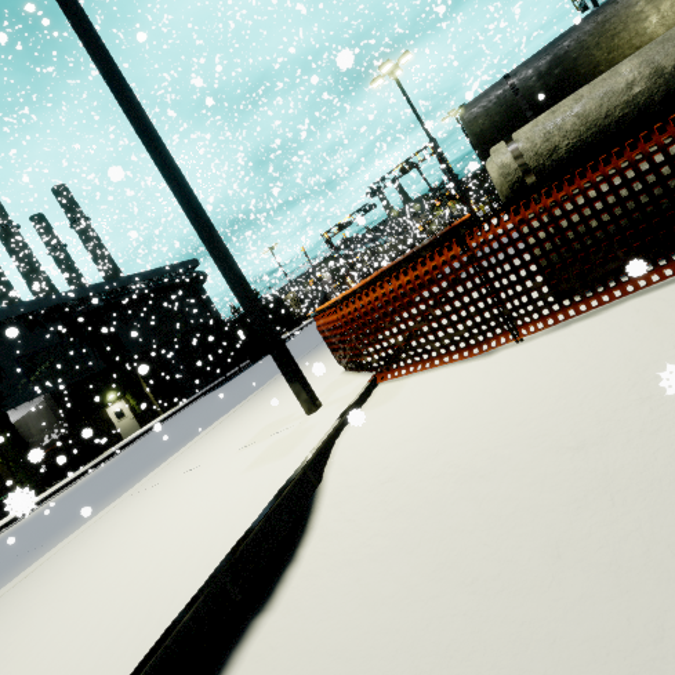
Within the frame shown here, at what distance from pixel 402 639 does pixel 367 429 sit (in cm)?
223

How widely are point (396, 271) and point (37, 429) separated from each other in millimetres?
32664

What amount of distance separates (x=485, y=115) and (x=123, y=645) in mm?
11469

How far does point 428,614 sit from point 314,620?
801 mm

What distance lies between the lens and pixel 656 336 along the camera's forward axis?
300 cm

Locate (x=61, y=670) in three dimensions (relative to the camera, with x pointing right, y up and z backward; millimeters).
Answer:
(-1779, -2130, -2834)

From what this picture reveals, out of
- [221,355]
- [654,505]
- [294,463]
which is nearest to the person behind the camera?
[654,505]

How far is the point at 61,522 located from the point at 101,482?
3.77 m

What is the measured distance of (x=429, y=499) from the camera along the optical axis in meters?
2.97

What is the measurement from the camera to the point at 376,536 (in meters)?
3.11

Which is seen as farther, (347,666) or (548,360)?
(548,360)

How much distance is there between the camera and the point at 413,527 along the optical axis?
2908 millimetres

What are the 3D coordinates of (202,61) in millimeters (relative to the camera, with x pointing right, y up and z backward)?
(-3118, 6349, -9735)

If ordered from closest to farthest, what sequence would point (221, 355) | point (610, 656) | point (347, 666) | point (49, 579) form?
point (610, 656), point (347, 666), point (49, 579), point (221, 355)

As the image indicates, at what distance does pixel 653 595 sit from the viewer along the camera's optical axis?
182 centimetres

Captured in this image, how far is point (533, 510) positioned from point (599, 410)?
0.69 meters

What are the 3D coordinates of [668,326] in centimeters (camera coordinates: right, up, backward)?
(216, 8, -301)

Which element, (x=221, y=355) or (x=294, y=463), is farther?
(x=221, y=355)

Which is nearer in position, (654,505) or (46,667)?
(654,505)

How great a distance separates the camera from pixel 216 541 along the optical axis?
343cm

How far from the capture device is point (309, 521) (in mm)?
3870

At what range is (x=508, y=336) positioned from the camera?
4.40 m

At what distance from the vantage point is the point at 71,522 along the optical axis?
10407mm
